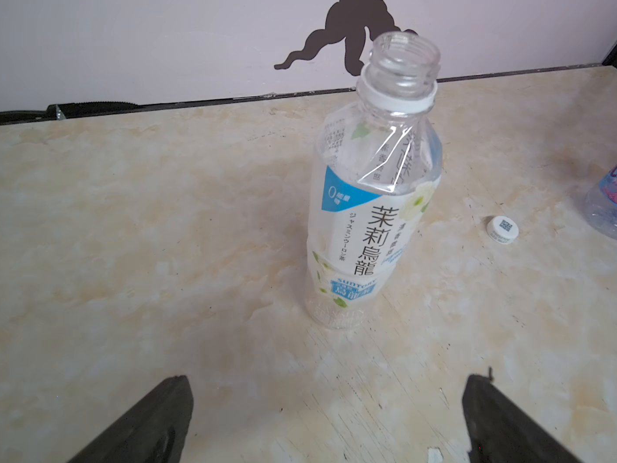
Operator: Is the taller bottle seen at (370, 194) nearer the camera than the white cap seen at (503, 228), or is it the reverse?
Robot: The taller bottle, by the look of it.
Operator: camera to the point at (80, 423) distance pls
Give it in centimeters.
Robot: Its depth is about 21.9 cm.
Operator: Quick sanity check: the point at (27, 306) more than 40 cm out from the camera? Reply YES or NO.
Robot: NO
